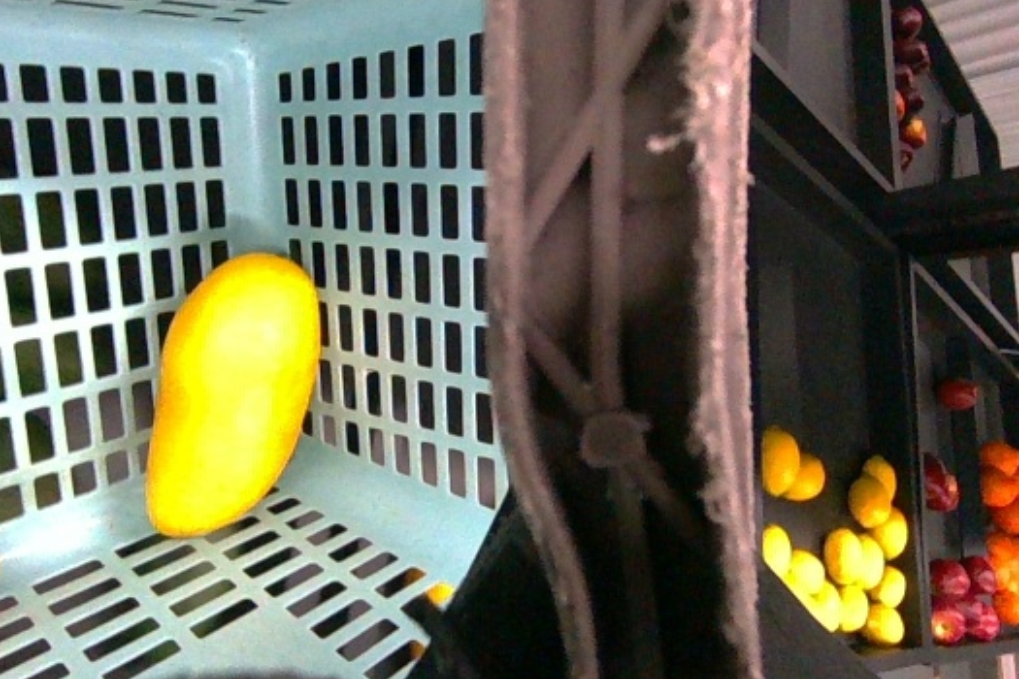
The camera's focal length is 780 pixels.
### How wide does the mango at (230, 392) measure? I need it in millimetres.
60 mm

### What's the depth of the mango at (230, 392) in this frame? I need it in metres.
0.298 m

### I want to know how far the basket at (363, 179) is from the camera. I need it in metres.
0.314 m

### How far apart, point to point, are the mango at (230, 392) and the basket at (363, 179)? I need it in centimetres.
9.9 cm

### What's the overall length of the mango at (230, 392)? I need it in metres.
0.112 m

